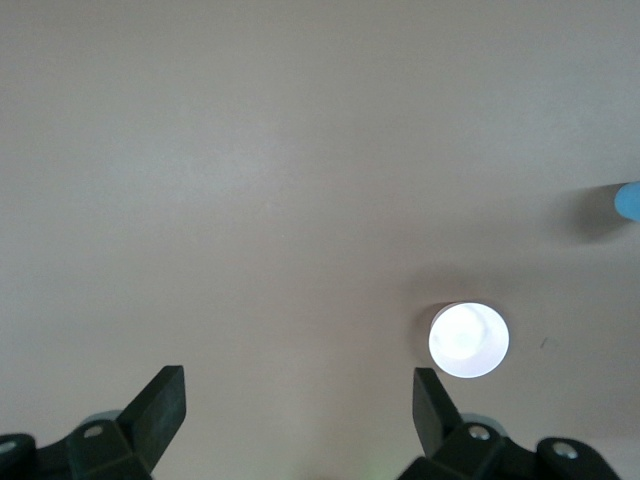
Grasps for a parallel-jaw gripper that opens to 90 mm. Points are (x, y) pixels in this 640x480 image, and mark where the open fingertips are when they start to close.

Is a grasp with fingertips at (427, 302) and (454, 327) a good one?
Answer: Yes

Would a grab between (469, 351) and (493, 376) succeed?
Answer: Yes

